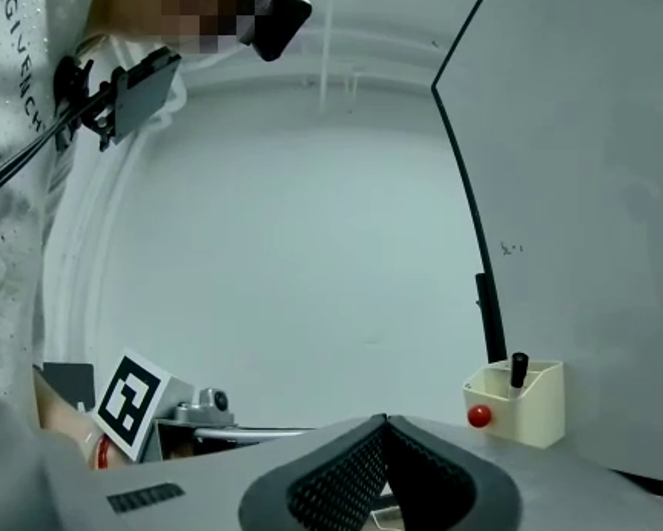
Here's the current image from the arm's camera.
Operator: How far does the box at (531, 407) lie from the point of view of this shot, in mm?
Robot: 177 mm, roughly.
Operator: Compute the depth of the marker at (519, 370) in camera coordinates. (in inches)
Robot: Somewhere near 7.1 in.
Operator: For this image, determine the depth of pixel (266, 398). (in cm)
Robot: Maybe 131.9 cm.
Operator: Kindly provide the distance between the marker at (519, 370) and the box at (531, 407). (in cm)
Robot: The distance is about 6.3 cm.
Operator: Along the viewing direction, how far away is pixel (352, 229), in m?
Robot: It's about 1.660 m away.
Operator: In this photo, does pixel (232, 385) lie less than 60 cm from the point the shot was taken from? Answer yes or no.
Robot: no
